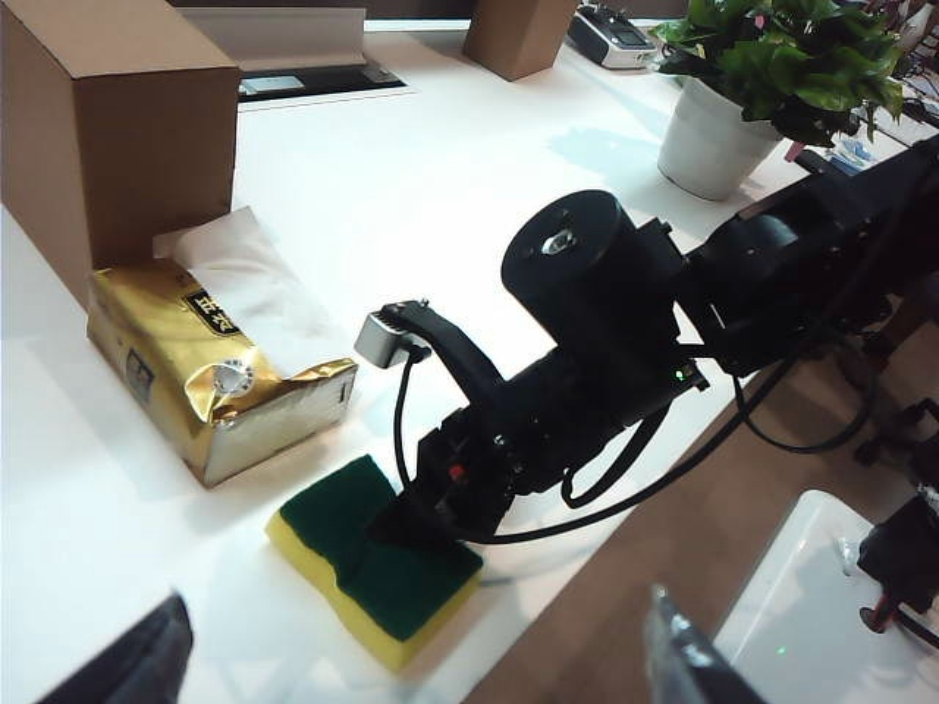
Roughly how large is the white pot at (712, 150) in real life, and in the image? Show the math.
Physical size ≈ 13.2 cm
Edge pixels: (685, 190), (736, 106)
Apparent size = √((736 - 685)² + (190 - 106)²) = 98 px
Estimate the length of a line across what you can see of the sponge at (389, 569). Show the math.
Physical size ≈ 10.2 cm
Edge pixels: (308, 488), (442, 622)
Apparent size = √((442 - 308)² + (622 - 488)²) = 190 px
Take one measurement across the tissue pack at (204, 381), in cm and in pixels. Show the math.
Physical size ≈ 14.9 cm
Edge pixels: (88, 317), (304, 437)
Apparent size = √((304 - 88)² + (437 - 317)²) = 247 px
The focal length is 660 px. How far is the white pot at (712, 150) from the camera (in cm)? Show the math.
Distance = focal length × physical size / apparent size = 660 × 13.2 / 98 = 88.9 cm
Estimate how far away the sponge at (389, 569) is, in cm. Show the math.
Distance = focal length × physical size / apparent size = 660 × 10.2 / 190 = 35.4 cm
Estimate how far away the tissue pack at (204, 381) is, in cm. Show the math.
Distance = focal length × physical size / apparent size = 660 × 14.9 / 247 = 39.8 cm
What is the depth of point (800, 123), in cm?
78.9
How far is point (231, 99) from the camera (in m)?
0.39
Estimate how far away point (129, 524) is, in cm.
35.2
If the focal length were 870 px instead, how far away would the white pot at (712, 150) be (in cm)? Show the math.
Distance = focal length × physical size / apparent size = 870 × 13.2 / 98 = 117.2 cm
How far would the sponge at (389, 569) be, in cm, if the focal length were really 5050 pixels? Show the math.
Distance = focal length × physical size / apparent size = 5050 × 10.2 / 190 = 271.1 cm
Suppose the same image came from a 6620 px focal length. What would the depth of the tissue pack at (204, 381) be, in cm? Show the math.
Distance = focal length × physical size / apparent size = 6620 × 14.9 / 247 = 399.3 cm
